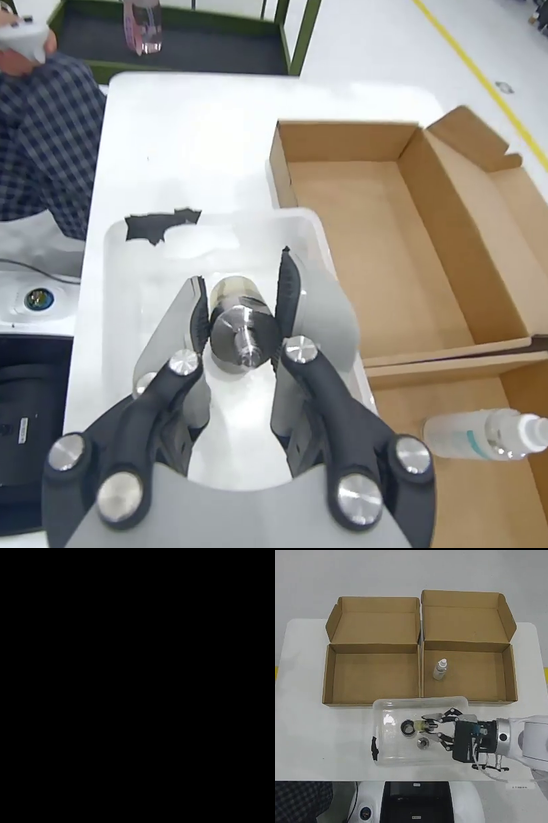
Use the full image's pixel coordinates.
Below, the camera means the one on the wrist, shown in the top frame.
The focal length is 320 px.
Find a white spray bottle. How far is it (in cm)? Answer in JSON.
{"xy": [495, 437], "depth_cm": 22.8}
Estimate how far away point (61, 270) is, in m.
0.925
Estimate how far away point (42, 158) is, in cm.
51.6
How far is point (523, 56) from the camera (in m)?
2.111
